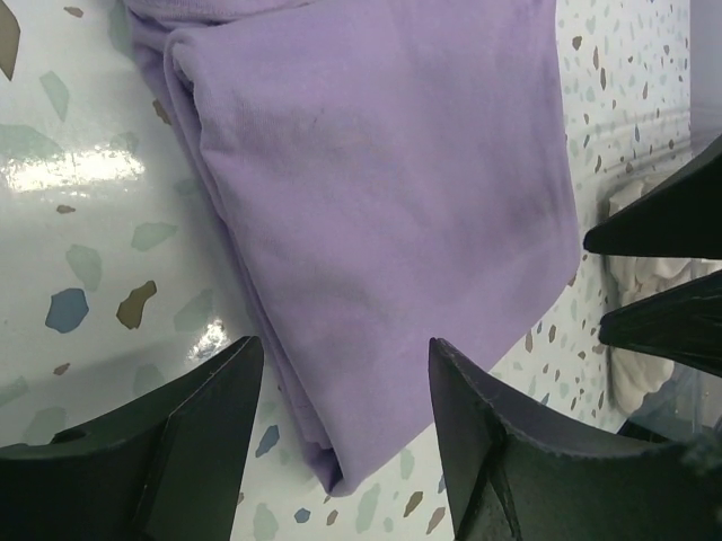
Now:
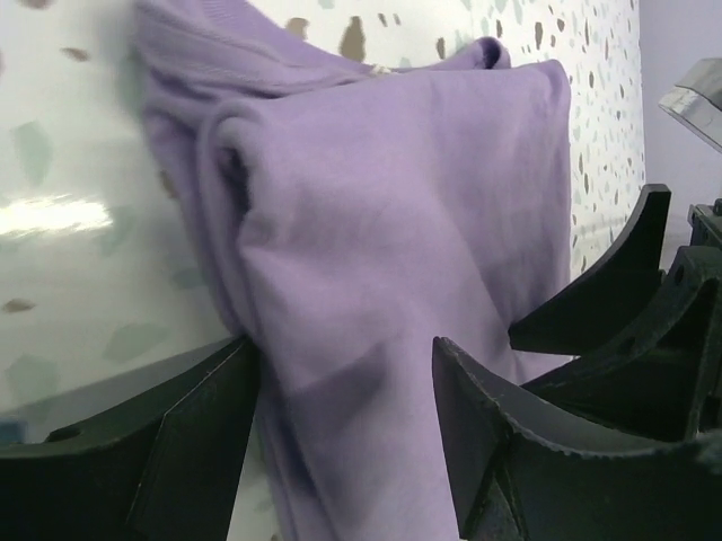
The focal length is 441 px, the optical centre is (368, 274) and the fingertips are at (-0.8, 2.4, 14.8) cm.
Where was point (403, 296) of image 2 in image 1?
[367, 197]
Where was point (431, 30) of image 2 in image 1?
out of view
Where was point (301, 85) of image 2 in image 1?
[259, 13]
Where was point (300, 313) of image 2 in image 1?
[263, 209]
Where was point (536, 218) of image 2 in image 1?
[524, 122]
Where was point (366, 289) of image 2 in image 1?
[324, 189]
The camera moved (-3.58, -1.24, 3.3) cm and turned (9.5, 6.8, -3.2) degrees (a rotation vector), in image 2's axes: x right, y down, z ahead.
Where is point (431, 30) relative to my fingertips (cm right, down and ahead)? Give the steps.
Same point in image 1: out of view, so can't triangulate
Depth: about 23.6 cm
Right of the camera = (x - centre x) * depth / focal length = (431 - 368) * 23.6 / 441 = 3.4 cm
Down from the camera = (y - centre y) * depth / focal length = (30 - 274) * 23.6 / 441 = -13.1 cm
Offset = (right, down, depth) - fingertips = (3.4, -13.1, 23.6) - (-0.8, 2.4, 14.8) = (4.2, -15.5, 8.8) cm
Would closing now pinch that exact spot? no
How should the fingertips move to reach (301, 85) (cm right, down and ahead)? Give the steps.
Same point in image 1: (259, 13)
Lens distortion: small
Corrected for the turn = (259, 13) rotated by (-9.5, -6.8, 3.2) degrees = (225, 90)
Disparity in x = 225 - 301 = -76 px
Pixels from centre = 225 - 368 = -143 px
Depth = (focal length * move right - pixels from centre * move ahead) / disparity = (441 * (-3.58) - (-143) * 3.3) / (-76) = (-1578.78 - (-471.9)) / (-76) = -1106.88 / (-76) = 14.6 cm
Right of the camera = (x - centre x) * depth / focal length = (301 - 368) * 14.6 / 441 = -2.2 cm
Down from the camera = (y - centre y) * depth / focal length = (85 - 274) * 14.6 / 441 = -6.3 cm
Offset = (right, down, depth) - fingertips = (-2.2, -6.3, 14.6) - (-0.8, 2.4, 14.8) = (-1.4, -8.7, -0.2) cm
Would closing now pinch that exact spot? no
